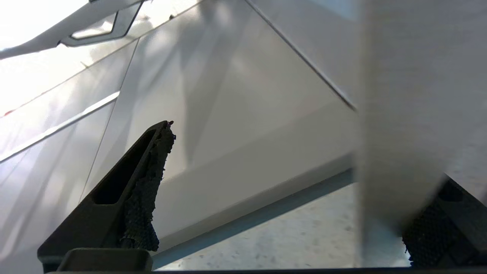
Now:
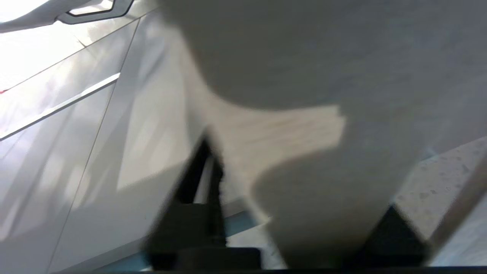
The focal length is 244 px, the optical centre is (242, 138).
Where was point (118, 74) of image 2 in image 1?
[118, 92]
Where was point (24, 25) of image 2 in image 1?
[29, 49]
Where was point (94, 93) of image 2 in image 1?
[95, 111]
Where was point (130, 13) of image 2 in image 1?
[130, 34]
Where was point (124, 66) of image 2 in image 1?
[124, 84]
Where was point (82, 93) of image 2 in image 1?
[84, 112]
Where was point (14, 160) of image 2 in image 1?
[18, 179]
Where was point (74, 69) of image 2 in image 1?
[76, 88]
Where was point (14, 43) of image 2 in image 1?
[20, 67]
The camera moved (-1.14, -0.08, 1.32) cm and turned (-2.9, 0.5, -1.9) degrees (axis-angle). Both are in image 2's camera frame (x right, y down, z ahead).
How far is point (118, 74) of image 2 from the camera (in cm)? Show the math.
Same point in image 1: (118, 92)
Lens distortion: small
Without the rotation = (118, 92) rotated by (2.9, -0.5, 1.9) degrees = (116, 75)
Parallax in x = 116 − 118 = -2 px, too small to triangulate
Depth ≈ 47.1 cm
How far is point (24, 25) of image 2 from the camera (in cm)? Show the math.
Same point in image 1: (29, 49)
Lens distortion: small
Without the rotation = (29, 49) rotated by (2.9, -0.5, 1.9) degrees = (24, 27)
Parallax in y = 27 − 25 = 2 px, too small to triangulate
Depth ≈ 54.5 cm
